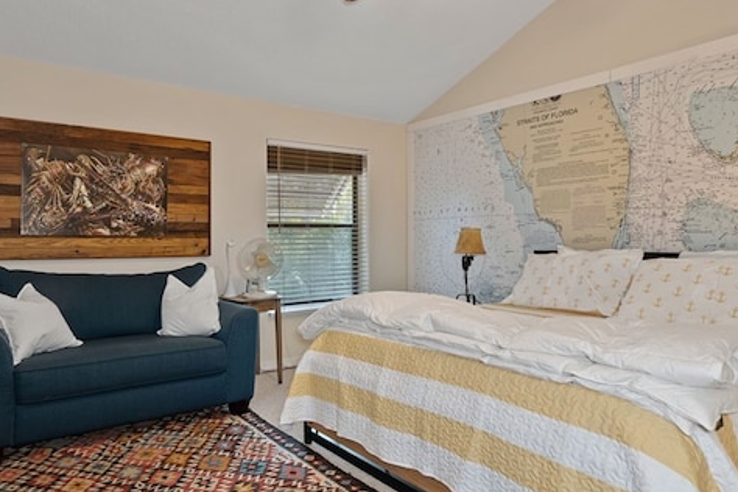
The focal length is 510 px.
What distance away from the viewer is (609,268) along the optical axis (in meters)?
3.18

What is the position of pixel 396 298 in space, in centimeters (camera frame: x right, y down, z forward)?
(14, 25, 251)

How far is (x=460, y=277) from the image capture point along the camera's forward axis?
4651mm

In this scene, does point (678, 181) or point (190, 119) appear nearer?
point (678, 181)

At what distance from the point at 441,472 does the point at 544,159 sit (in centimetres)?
278

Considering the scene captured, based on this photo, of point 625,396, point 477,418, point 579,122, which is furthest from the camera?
point 579,122

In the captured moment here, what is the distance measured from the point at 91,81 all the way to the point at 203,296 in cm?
171

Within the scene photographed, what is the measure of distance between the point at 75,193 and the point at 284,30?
1.82 metres

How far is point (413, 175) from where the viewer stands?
204 inches

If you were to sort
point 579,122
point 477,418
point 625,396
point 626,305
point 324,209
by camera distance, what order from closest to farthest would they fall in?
point 625,396 → point 477,418 → point 626,305 → point 579,122 → point 324,209

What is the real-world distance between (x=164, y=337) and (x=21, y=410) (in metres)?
0.85

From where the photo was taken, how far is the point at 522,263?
4088mm

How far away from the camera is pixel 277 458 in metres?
2.66

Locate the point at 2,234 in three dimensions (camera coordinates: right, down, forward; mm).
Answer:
(-2311, -76, 3349)

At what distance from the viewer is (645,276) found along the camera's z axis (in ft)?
9.46

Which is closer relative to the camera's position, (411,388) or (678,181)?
(411,388)

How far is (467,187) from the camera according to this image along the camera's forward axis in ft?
15.0

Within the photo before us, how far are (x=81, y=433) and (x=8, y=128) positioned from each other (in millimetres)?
1970

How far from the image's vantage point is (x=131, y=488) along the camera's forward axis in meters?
2.39

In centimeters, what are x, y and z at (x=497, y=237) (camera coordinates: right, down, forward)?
(109, -7, 429)

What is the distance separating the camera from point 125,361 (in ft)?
9.55

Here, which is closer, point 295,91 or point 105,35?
point 105,35

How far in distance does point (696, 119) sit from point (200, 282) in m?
3.39
